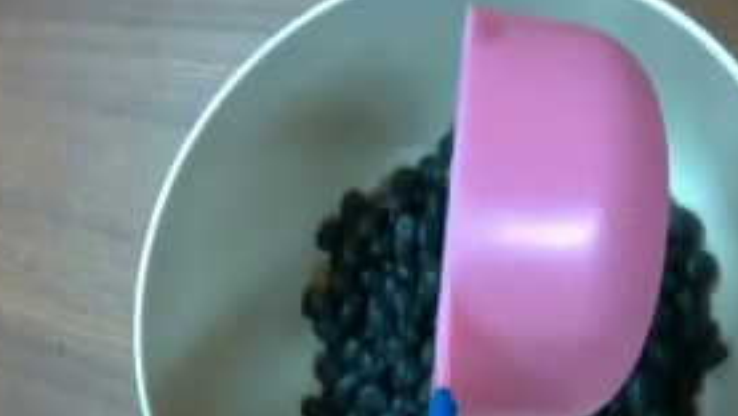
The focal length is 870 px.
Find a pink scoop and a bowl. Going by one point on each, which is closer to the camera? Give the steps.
Pink scoop: pixel (558, 180), depth ≈ 12.6 cm
Bowl: pixel (331, 110), depth ≈ 25.3 cm
Compare the depths: 12.6 < 25.3
Closer: pink scoop
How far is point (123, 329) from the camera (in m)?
0.355
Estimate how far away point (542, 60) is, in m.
0.133
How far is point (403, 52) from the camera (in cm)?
24.2
